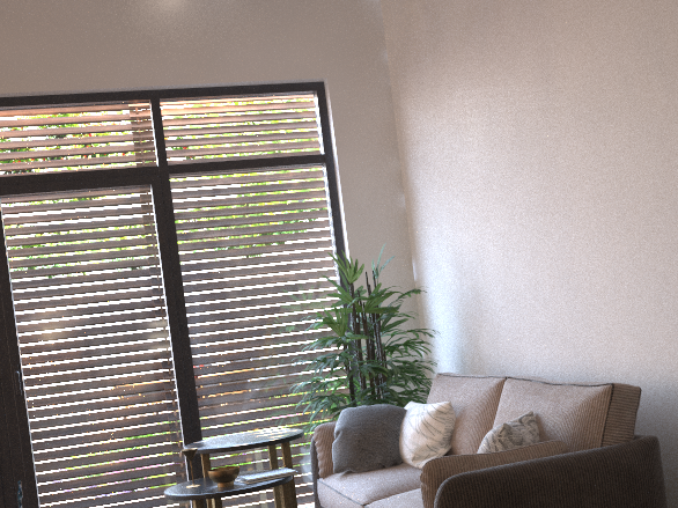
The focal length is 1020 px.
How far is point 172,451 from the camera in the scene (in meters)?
6.75

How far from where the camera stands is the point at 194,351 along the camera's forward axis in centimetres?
684

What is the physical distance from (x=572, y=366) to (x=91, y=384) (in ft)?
10.8

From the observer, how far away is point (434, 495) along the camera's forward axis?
144 inches

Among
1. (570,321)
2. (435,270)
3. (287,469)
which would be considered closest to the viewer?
(570,321)

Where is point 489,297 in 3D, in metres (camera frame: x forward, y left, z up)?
(5.73, -0.85, -0.25)

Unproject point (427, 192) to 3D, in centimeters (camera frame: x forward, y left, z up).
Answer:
(661, -57, 39)

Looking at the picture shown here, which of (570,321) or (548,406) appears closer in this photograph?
(548,406)

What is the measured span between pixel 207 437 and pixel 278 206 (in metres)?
1.63

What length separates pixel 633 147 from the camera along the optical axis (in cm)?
408

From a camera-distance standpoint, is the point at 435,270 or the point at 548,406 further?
the point at 435,270

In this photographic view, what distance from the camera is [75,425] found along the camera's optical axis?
663 cm

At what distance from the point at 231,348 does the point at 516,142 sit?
2639mm

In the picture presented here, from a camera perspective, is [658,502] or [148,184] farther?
[148,184]

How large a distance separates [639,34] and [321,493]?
2857 mm

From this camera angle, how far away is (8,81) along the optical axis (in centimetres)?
657

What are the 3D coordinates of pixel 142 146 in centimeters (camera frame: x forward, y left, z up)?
(689, 127, 70)

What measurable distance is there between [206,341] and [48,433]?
1.15m

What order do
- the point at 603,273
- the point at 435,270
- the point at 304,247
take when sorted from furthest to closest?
the point at 304,247
the point at 435,270
the point at 603,273

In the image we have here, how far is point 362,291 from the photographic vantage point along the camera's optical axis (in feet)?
21.5

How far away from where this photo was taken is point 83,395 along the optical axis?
666 cm

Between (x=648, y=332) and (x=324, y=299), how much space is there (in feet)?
10.8

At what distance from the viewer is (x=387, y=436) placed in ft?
17.2
